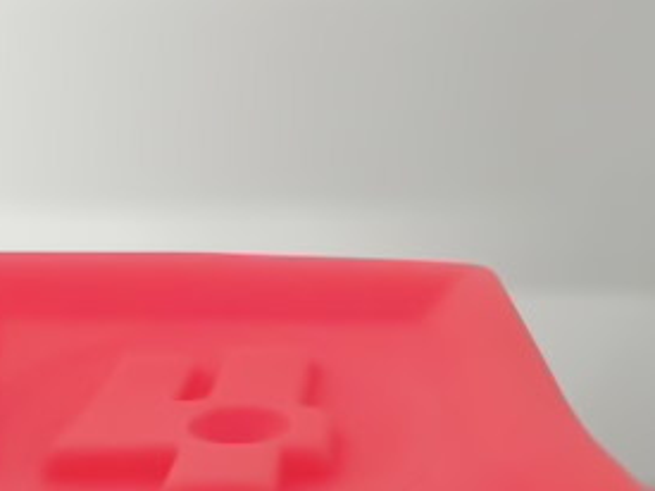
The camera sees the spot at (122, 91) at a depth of 22.6 centimetres.
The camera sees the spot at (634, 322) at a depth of 24.5 centimetres.
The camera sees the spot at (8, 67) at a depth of 22.3 centimetres.
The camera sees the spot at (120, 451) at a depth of 7.7 centimetres.
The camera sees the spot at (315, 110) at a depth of 22.9 centimetres.
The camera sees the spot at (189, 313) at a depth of 10.0 centimetres.
